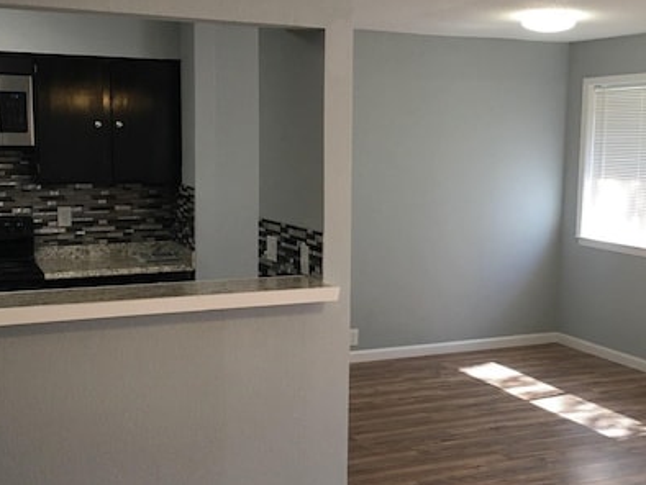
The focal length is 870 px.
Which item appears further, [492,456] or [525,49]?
[525,49]

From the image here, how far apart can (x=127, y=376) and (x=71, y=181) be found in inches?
93.8

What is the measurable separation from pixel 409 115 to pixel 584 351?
2265 millimetres

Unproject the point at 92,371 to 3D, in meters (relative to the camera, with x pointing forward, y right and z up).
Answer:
(3.14, -0.82, -0.46)

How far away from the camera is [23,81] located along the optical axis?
5.06m

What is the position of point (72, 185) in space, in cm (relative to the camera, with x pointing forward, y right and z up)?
(552, -156, 35)

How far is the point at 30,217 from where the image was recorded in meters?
5.43

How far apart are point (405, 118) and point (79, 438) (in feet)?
12.3

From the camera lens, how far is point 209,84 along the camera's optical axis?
5.17 m

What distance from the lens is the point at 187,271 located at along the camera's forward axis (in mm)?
5141

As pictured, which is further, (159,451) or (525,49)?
(525,49)

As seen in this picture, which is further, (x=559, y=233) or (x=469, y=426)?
(x=559, y=233)

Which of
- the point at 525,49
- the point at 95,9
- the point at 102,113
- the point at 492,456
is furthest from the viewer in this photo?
the point at 525,49

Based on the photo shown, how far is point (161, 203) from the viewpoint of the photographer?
18.8 feet

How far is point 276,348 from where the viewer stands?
135 inches

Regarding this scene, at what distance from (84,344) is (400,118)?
3.61 meters

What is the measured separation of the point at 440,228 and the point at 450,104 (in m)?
0.91

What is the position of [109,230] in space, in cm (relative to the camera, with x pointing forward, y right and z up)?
(563, -136, 8)

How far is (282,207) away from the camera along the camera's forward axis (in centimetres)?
397

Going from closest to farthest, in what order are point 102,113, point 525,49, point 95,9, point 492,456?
1. point 95,9
2. point 492,456
3. point 102,113
4. point 525,49

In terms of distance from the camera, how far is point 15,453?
3.06m

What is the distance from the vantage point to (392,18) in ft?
17.7

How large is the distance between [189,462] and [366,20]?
10.6 ft
